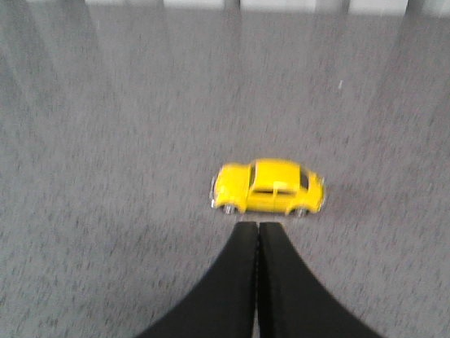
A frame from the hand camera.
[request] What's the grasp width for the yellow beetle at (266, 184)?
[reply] Something like 5.2 cm.
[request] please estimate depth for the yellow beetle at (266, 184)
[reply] The yellow beetle at (266, 184) sits about 37.1 cm away.
